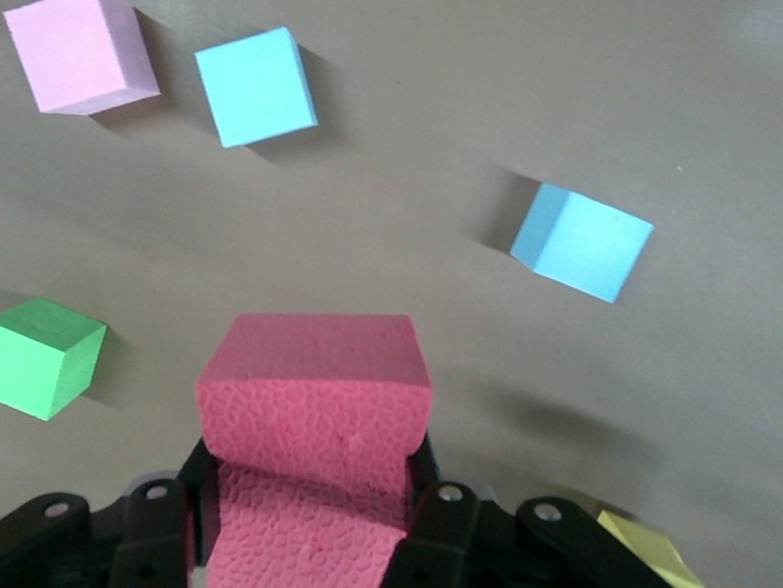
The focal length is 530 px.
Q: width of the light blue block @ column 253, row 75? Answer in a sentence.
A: The light blue block @ column 253, row 75 is approximately 6.2 cm in width.
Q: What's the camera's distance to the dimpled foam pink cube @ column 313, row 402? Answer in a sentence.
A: Measured from the camera, the dimpled foam pink cube @ column 313, row 402 is 12.9 cm away.
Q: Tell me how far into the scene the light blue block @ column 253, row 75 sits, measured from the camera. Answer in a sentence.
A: The light blue block @ column 253, row 75 is at a depth of 33.0 cm.
